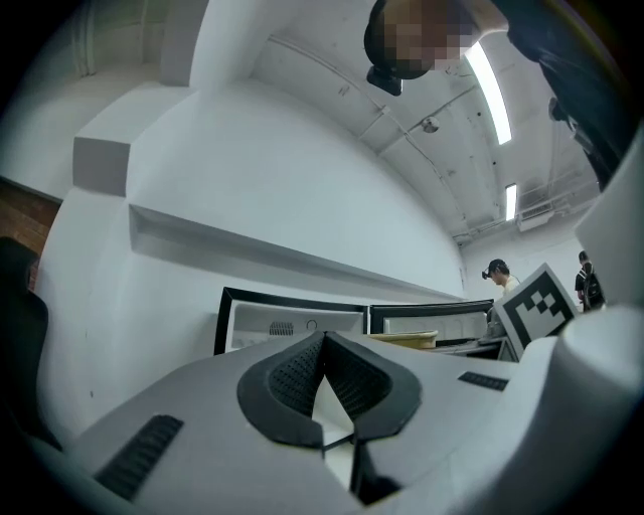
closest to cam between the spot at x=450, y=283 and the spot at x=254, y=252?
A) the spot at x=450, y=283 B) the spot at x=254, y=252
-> B
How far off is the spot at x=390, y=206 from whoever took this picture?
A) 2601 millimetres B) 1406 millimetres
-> B
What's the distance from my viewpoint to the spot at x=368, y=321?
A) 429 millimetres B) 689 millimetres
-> A
